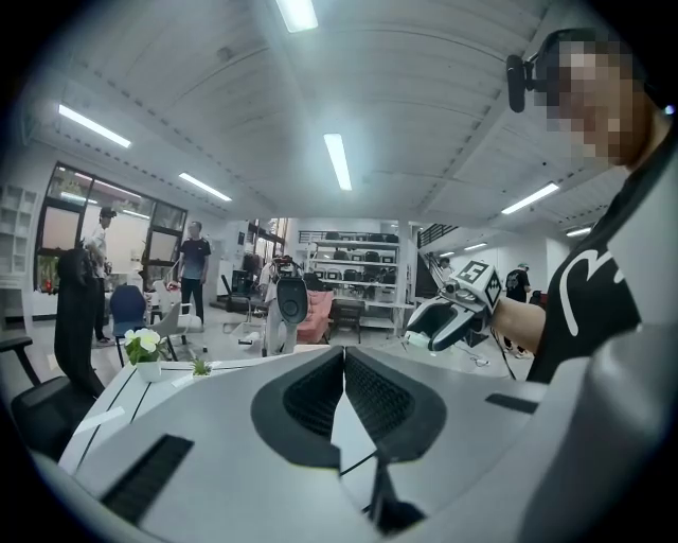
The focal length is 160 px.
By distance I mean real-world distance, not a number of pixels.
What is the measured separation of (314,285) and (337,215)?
82.66 inches

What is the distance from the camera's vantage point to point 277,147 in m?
1.90

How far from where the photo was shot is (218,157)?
6.325 ft

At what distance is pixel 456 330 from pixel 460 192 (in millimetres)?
3334

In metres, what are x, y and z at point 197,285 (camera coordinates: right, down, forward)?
(-2.322, 0.244, 2.063)

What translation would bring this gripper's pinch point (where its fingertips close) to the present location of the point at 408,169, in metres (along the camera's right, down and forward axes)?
(1.047, -1.663, 2.070)

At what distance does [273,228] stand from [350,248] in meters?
2.47

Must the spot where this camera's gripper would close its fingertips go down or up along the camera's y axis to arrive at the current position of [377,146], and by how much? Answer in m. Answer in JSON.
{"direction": "up", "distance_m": 1.726}

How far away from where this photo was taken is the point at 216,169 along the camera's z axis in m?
2.18

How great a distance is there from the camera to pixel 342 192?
3.10 m

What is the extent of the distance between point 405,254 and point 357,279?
117.3 centimetres

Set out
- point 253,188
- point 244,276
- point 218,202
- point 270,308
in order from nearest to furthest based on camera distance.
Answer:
1. point 270,308
2. point 253,188
3. point 218,202
4. point 244,276

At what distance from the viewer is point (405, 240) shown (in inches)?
133.85

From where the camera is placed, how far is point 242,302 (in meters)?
2.55

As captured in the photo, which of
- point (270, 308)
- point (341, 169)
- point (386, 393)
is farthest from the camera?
point (341, 169)

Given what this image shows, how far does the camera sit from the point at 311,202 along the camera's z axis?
11.859 ft

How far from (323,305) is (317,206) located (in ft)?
8.49

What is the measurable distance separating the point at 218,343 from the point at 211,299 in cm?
250.5

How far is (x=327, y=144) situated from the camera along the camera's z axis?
1471mm

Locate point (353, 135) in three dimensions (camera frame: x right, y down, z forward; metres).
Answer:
(0.146, -1.712, 1.663)

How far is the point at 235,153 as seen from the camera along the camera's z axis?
1.91 metres

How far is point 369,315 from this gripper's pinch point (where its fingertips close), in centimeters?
365.2

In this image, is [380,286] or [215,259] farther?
[215,259]

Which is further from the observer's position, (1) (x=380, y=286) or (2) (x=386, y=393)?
(1) (x=380, y=286)

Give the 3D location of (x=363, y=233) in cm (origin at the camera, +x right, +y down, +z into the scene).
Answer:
(49.0, -81.5, 346.1)

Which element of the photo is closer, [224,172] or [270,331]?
[270,331]

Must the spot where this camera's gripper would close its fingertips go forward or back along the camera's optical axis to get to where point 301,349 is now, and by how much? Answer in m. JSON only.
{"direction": "forward", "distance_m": 0.392}
